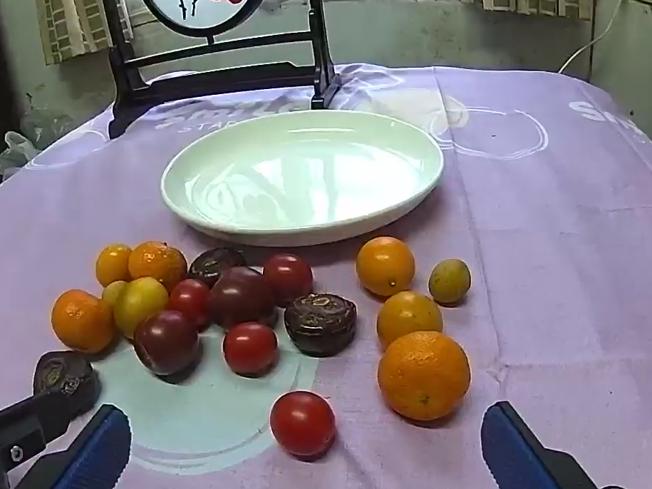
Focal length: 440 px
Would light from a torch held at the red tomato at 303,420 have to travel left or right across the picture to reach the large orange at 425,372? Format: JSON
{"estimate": "right"}
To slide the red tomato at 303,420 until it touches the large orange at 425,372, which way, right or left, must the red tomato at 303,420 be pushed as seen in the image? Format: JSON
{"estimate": "right"}
